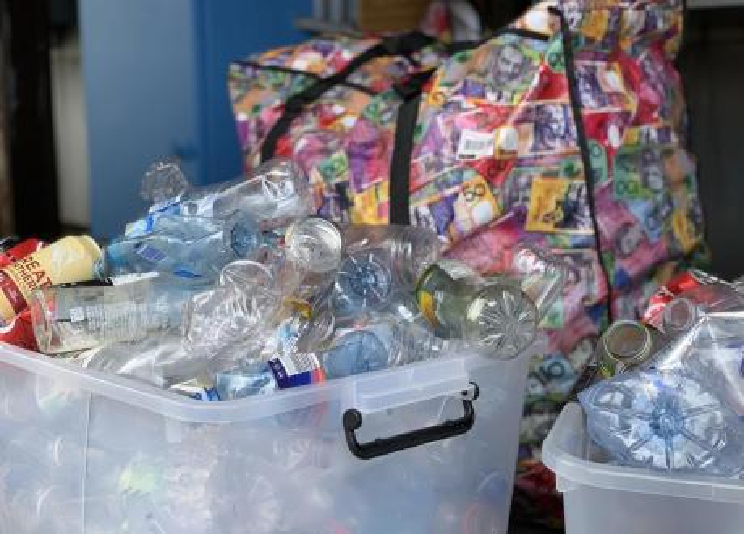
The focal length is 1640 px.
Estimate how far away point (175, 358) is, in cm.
157.9
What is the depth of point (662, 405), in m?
1.477
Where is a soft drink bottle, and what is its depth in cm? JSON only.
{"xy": [249, 196], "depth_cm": 179.9}
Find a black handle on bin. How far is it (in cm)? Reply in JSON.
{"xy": [408, 436], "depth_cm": 152.9}
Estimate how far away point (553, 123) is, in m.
1.936
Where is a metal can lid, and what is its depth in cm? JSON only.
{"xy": [316, 243], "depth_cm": 165.9}
